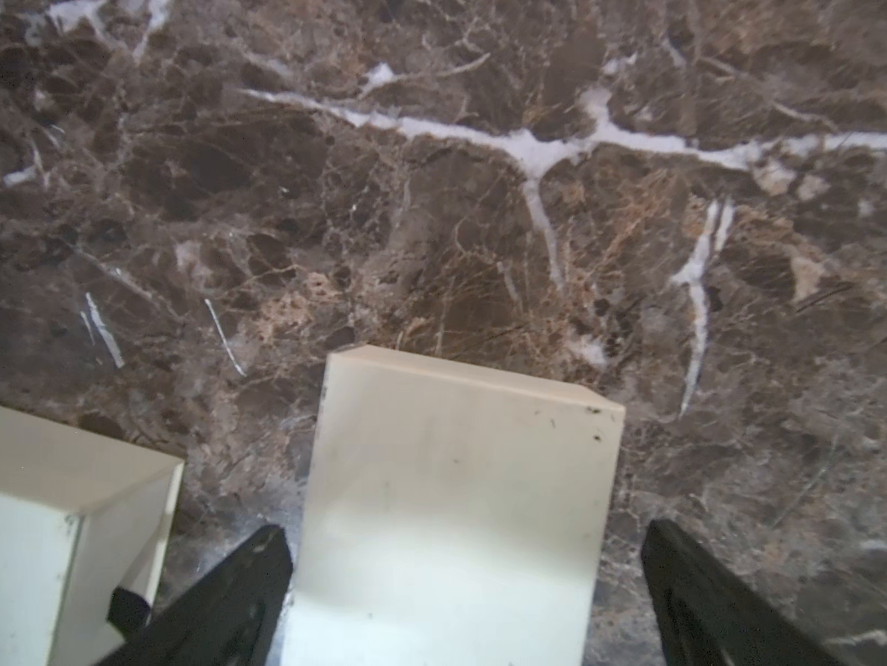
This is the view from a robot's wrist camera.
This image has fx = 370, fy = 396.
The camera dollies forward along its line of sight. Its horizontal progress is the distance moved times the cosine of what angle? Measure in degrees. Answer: 86°
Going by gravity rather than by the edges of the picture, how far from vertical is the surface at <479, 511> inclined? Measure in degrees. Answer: 88°
